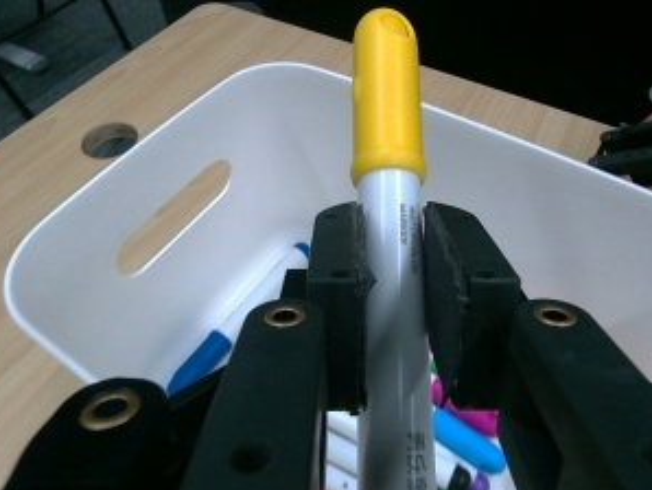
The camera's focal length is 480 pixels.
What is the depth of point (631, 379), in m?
0.063
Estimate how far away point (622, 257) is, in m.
0.222
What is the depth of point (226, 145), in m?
0.254
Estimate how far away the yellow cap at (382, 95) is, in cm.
13.1
